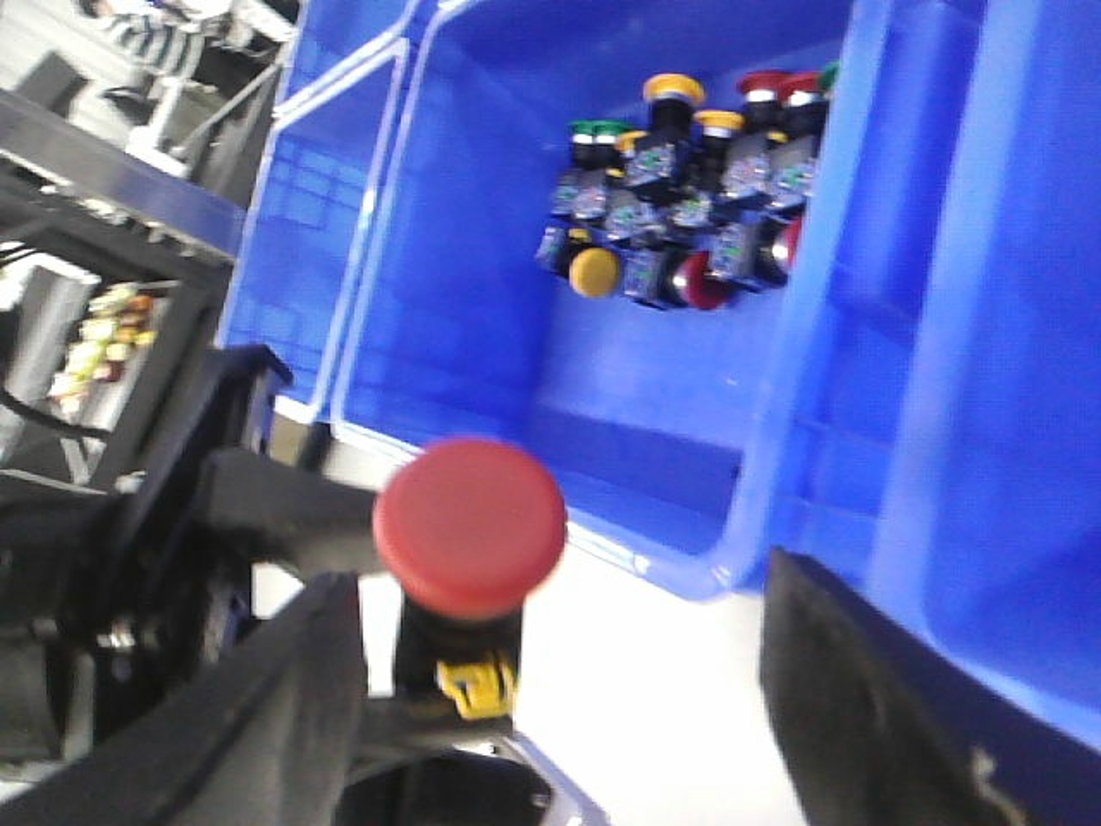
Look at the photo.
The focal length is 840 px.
closer: the blue crate at x=288, y=305 or the yellow button at x=594, y=271 ... yellow button
width of the red button at x=472, y=515 (inches) ... 1.3
range the blue crate at x=288, y=305 to the yellow button at x=594, y=271 (inches) ... 19.2
